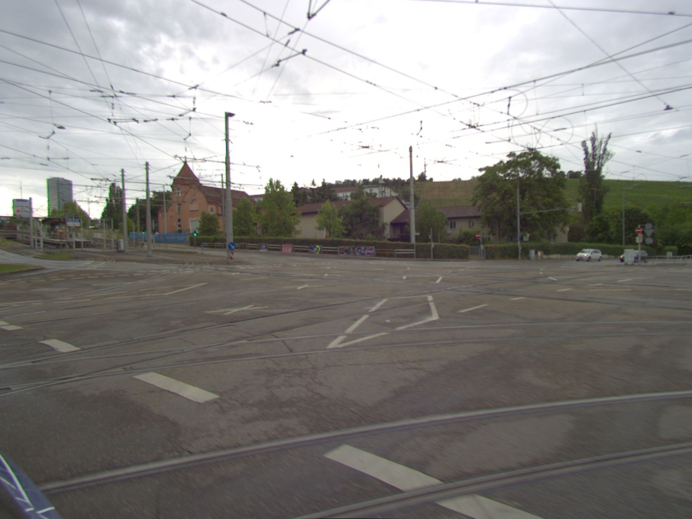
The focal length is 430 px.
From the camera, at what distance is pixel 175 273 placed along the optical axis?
1153 centimetres

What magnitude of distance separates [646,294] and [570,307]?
3861 mm

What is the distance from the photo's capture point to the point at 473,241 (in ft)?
192

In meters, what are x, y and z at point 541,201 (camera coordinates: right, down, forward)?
(27.66, -7.95, 60.50)

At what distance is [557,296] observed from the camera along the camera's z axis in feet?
28.2

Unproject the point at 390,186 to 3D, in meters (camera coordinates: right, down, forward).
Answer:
(7.70, -12.28, 74.83)

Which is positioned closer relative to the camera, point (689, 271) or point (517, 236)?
point (689, 271)

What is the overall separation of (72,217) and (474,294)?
75.7 m

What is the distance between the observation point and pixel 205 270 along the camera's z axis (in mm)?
12454

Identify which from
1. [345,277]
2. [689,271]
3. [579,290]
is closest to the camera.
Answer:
[579,290]

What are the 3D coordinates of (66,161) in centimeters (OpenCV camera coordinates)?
(-2857, -976, 4454)

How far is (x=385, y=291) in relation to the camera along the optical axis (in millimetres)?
8884

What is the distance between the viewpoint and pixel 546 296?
8.58 metres

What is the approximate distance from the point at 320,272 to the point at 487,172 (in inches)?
2145

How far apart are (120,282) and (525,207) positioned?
58.6 m

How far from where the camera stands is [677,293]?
34.3ft

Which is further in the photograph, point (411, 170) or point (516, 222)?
point (516, 222)

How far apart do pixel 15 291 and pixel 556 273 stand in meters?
15.3

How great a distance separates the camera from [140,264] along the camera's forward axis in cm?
1434

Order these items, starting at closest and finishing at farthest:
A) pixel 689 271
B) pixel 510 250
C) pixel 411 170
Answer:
pixel 689 271, pixel 411 170, pixel 510 250

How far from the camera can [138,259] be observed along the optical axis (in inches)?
626

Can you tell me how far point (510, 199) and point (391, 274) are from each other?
54.4 metres

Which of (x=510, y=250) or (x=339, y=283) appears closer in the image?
(x=339, y=283)
